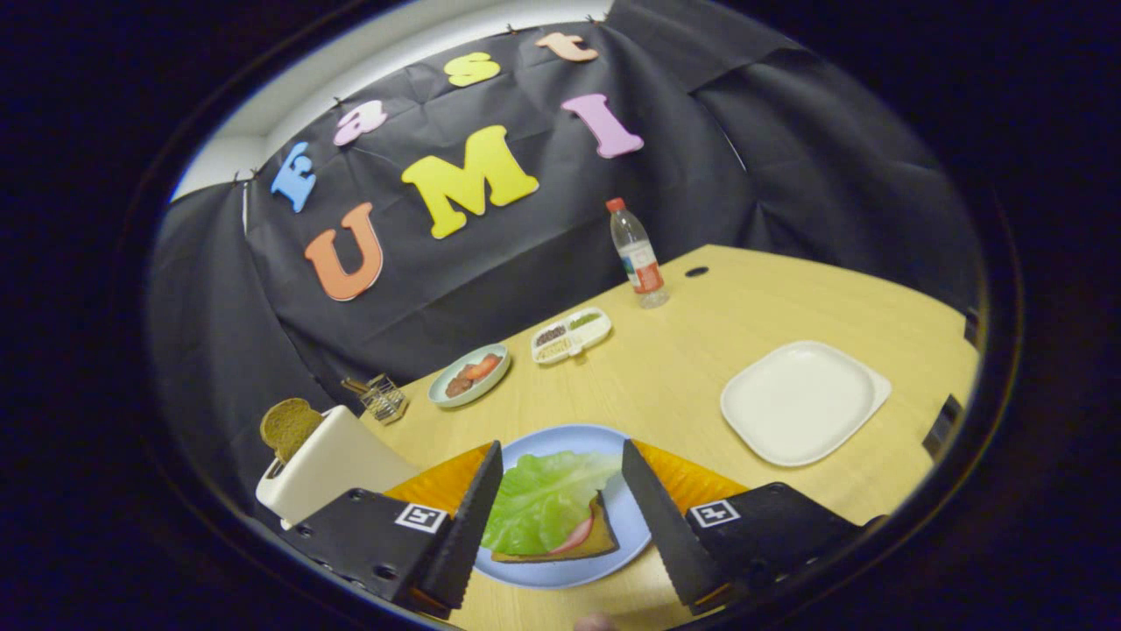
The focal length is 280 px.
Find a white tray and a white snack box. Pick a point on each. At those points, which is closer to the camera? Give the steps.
White tray: pixel (800, 402), depth ≈ 18.1 cm
White snack box: pixel (572, 336), depth ≈ 54.9 cm
Compare the depths: 18.1 < 54.9
Closer to the camera: white tray
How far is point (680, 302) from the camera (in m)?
0.517
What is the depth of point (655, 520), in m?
0.078
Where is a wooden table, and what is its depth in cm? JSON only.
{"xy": [682, 369], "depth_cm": 33.3}
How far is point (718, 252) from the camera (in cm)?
70.2
